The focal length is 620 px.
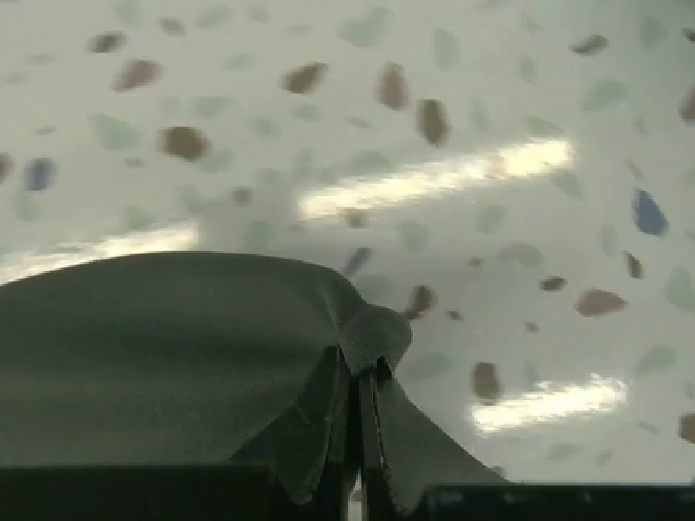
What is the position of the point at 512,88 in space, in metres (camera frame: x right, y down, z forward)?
(0.076, -0.079, 0.287)

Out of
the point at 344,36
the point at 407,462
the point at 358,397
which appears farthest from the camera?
the point at 344,36

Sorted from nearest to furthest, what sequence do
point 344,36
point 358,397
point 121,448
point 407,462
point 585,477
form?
point 585,477
point 407,462
point 358,397
point 121,448
point 344,36

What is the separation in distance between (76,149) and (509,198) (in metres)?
0.21

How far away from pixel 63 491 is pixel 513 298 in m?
0.27

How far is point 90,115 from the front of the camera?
12.00 inches

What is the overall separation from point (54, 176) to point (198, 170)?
0.238 feet

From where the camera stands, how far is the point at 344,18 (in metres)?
0.29

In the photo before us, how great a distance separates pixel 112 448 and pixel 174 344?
0.05 meters

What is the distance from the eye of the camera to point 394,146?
0.956 ft

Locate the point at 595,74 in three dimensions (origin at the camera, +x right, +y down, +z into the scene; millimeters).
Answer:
(114, -85, 284)

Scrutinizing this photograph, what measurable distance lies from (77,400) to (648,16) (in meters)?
0.31

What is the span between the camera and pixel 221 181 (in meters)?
0.30

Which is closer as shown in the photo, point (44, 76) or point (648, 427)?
point (648, 427)

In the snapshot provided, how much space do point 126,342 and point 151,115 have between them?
0.359ft

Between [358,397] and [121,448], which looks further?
[121,448]

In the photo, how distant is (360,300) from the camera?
0.954 ft

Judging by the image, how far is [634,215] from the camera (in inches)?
11.07

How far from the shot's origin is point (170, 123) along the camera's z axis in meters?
0.30

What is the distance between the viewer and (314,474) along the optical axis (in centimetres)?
7.4

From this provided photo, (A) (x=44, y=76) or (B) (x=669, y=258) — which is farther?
(A) (x=44, y=76)

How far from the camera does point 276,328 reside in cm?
27.9

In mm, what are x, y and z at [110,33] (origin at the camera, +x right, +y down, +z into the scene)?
(-115, -110, 304)
